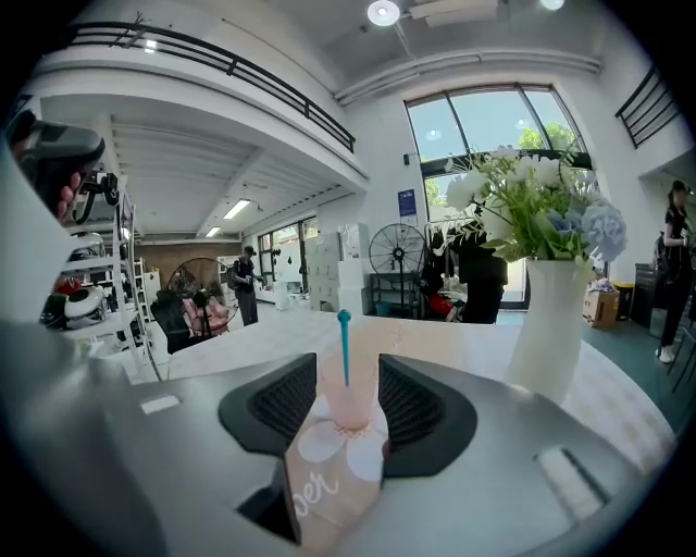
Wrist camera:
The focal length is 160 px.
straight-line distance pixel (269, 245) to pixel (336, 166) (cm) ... 382
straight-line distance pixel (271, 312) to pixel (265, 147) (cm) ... 396
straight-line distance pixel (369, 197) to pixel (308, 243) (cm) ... 157
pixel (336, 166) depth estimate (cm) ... 216
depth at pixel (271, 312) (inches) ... 168
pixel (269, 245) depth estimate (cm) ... 502
